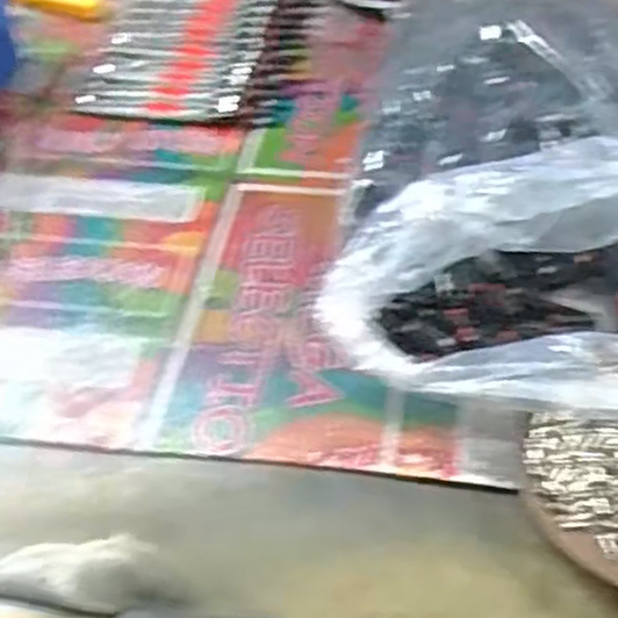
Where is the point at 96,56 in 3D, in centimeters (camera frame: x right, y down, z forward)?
(-13.9, -16.7, 56.9)

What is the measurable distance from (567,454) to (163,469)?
166mm

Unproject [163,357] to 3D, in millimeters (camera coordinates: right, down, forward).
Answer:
(-67, 23, 396)

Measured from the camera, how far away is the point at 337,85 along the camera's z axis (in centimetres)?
54.1

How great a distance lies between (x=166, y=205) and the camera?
18.51 inches

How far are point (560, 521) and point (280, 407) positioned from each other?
131 mm

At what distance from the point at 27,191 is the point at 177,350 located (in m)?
0.153

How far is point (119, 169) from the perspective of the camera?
495 mm

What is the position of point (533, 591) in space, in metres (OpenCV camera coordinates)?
(0.084, 0.106, 0.302)

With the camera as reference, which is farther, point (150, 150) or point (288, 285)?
point (150, 150)

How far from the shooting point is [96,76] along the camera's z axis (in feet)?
1.815

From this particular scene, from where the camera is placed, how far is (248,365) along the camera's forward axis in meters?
0.389

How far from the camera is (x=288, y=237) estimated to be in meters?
0.447

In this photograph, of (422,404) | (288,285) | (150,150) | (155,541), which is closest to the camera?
(155,541)

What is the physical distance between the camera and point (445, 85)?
42.4 cm

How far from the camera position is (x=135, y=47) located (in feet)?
1.875

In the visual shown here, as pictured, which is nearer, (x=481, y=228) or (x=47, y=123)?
(x=481, y=228)

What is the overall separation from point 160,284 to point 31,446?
0.345ft

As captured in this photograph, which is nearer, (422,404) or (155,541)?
(155,541)

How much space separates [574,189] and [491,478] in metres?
0.136

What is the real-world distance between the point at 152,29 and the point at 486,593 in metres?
0.442

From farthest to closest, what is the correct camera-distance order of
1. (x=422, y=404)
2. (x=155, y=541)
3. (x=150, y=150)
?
(x=150, y=150) > (x=422, y=404) > (x=155, y=541)

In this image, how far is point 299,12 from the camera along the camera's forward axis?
587 mm
